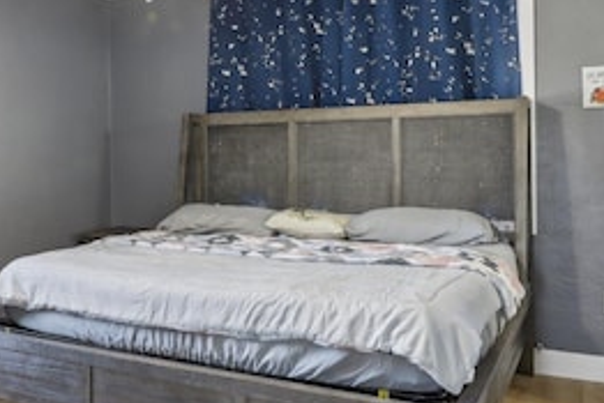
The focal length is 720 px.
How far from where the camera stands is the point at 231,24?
191 inches

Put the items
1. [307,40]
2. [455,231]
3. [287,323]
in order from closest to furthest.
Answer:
[287,323] < [455,231] < [307,40]

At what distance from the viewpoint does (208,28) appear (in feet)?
16.3

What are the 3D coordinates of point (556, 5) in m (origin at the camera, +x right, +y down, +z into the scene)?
(1.35, -1.08, 4.23)

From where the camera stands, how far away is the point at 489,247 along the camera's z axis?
390 centimetres

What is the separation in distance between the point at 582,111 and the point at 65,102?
3.21m

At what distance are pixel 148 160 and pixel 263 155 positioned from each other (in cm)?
99

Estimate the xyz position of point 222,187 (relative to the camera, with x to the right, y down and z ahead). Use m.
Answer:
(-0.55, -0.10, 4.87)

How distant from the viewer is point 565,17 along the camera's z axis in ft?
13.8

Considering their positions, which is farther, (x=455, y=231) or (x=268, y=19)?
(x=268, y=19)

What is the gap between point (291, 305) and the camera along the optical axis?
8.32 feet

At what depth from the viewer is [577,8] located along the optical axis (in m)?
4.19

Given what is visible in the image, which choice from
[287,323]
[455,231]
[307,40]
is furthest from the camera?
[307,40]

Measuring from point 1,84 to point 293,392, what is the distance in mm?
2914

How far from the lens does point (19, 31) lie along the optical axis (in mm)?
4407

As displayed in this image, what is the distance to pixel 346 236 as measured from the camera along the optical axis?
4.18 metres

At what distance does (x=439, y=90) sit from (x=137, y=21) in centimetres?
225

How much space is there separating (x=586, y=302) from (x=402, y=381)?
85.2 inches

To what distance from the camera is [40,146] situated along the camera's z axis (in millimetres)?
4641

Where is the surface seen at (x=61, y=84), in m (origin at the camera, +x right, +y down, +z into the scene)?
(-1.69, -0.82, 4.82)

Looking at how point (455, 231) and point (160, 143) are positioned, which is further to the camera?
point (160, 143)

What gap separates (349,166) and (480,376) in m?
2.09
